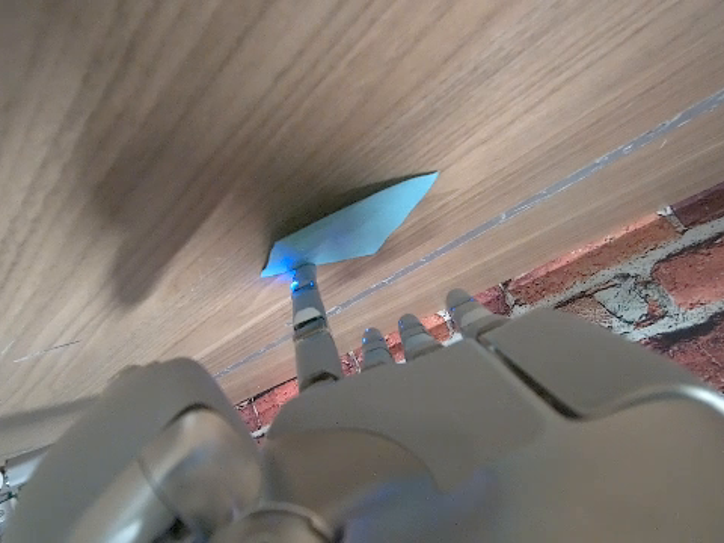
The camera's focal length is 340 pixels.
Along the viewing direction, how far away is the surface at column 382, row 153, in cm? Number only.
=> 13.4
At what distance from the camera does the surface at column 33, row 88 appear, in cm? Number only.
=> 6.6
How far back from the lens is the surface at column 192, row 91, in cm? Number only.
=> 8.1
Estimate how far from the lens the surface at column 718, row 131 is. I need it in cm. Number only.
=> 26.1
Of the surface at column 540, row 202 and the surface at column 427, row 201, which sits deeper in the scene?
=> surface at column 540, row 202
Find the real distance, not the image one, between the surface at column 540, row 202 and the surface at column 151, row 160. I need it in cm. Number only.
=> 24.6
